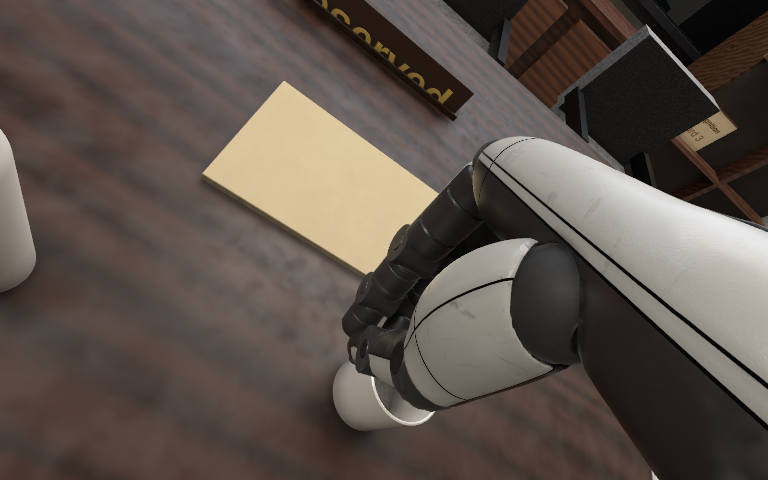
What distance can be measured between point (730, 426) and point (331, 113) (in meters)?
0.68

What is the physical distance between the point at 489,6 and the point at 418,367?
6.988 feet

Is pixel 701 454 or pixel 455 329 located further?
pixel 455 329

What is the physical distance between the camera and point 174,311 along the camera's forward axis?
41.4 cm

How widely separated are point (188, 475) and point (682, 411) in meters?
0.41

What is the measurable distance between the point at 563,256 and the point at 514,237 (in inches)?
0.97

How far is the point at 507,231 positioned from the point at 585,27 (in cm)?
276.4

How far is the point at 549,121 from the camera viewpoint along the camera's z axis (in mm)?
1208

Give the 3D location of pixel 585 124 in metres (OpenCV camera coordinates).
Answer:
(0.928, -0.532, 1.836)

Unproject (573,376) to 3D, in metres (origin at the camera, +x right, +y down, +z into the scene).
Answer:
(0.345, 0.249, 0.726)

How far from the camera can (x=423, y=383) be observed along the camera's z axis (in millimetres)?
136

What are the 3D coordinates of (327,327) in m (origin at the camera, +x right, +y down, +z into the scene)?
(-0.071, 0.110, 0.501)

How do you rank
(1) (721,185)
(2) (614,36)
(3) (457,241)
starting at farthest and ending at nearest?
(1) (721,185) > (2) (614,36) > (3) (457,241)

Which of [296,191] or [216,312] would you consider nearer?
[216,312]

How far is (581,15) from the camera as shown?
7.640 ft

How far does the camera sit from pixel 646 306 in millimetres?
76

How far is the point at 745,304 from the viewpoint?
0.07m

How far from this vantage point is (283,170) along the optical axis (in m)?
0.56

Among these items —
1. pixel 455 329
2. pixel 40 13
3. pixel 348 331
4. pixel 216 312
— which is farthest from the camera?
pixel 40 13

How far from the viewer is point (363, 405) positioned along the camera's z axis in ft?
1.35

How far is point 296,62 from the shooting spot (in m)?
0.69

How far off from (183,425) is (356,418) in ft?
0.56

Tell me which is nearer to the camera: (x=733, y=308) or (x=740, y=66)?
(x=733, y=308)
